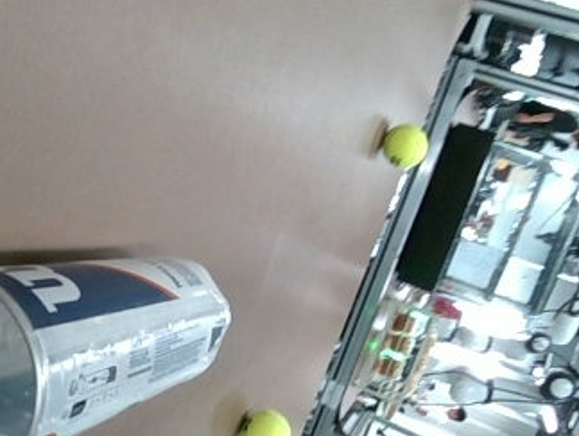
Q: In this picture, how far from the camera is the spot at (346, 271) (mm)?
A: Its depth is about 1266 millimeters.
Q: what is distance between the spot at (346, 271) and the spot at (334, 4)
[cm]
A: Estimated: 70.4 centimeters.
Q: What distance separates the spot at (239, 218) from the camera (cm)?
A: Maybe 58.4 centimeters.
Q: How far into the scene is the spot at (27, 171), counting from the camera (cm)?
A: Roughly 29.2 centimeters from the viewpoint.
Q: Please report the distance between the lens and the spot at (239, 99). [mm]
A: That's 493 millimeters.
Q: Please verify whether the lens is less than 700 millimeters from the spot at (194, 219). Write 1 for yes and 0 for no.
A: 1
